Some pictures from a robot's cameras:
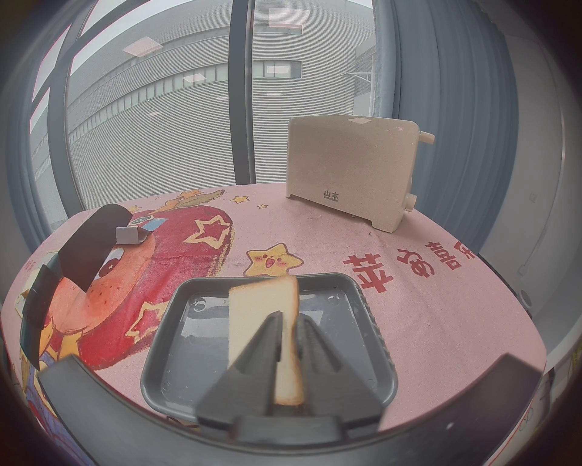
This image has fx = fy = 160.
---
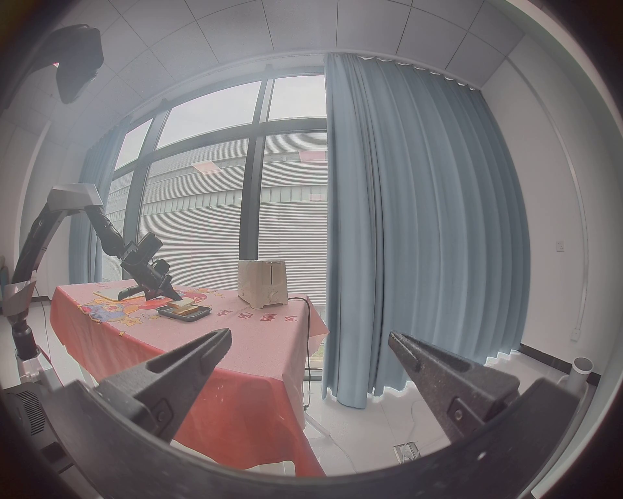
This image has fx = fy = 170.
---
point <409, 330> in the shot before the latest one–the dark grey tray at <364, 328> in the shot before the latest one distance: 44 mm
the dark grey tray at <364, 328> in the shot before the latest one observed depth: 100 mm
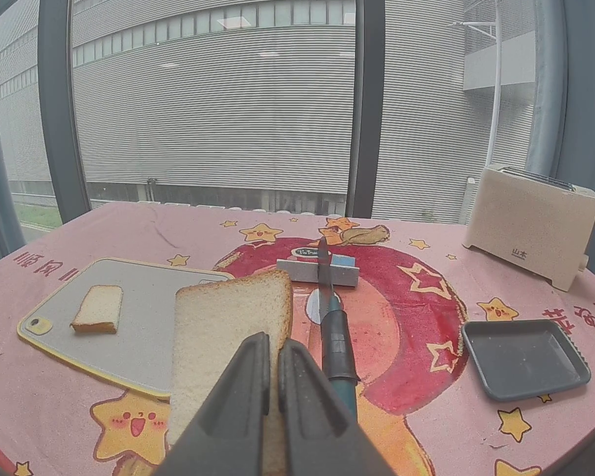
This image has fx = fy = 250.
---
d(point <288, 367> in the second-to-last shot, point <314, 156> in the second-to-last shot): 1273 mm
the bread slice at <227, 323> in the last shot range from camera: 99 mm
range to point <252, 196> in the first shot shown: 344 mm
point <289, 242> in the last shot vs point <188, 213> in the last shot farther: point <188, 213> in the last shot
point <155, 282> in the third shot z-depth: 335 mm
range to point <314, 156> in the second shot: 1157 mm
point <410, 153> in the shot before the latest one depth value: 931 mm
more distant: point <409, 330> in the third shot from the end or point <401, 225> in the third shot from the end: point <401, 225> in the third shot from the end
